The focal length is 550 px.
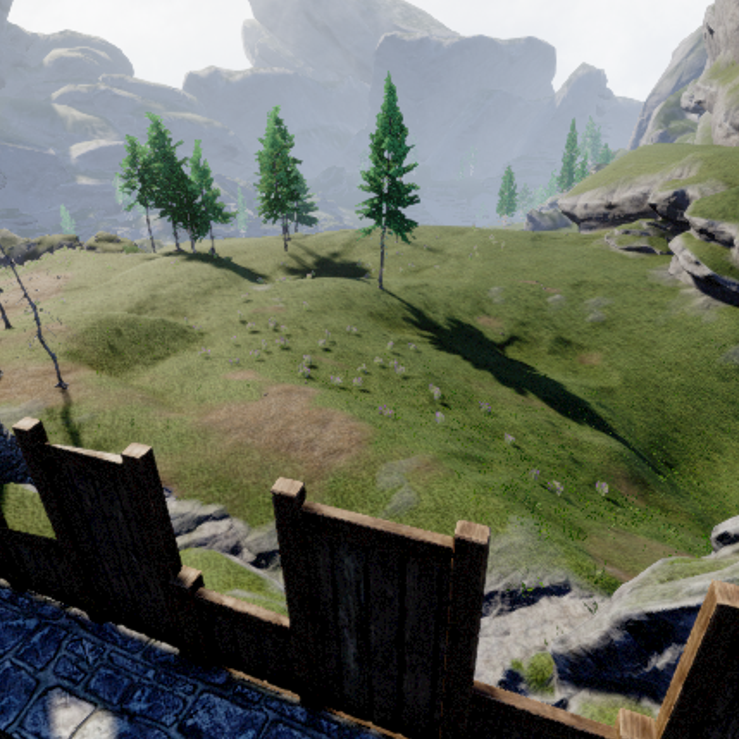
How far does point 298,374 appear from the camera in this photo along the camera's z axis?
29.8 m

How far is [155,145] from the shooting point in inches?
2064

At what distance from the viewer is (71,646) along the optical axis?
4.39 m

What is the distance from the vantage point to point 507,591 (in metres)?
16.3

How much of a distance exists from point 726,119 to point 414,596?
76903 mm

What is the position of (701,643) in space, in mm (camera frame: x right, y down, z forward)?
(1442, 1201, 2574)

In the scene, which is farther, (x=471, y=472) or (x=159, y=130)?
(x=159, y=130)

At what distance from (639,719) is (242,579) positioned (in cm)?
1472

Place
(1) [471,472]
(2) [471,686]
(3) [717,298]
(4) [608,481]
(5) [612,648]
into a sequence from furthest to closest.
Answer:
1. (3) [717,298]
2. (4) [608,481]
3. (1) [471,472]
4. (5) [612,648]
5. (2) [471,686]

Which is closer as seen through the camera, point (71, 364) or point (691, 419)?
point (71, 364)

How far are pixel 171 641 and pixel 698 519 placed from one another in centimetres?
2873

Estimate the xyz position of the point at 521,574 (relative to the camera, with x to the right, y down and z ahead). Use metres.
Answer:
(4.34, 5.99, 16.64)

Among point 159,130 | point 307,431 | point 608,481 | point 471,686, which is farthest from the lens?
point 159,130

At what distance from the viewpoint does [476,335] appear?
40.6 m

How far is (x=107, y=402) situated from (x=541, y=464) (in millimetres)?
20474

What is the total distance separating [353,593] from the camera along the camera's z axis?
331 cm

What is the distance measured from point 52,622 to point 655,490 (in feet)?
95.2

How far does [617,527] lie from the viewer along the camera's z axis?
22537mm

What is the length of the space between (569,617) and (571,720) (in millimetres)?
13590

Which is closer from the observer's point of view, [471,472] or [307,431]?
[471,472]

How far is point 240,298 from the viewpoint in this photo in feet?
136

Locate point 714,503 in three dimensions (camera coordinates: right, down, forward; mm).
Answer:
(16902, 6655, 29077)

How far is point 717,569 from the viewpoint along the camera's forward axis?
11329 millimetres
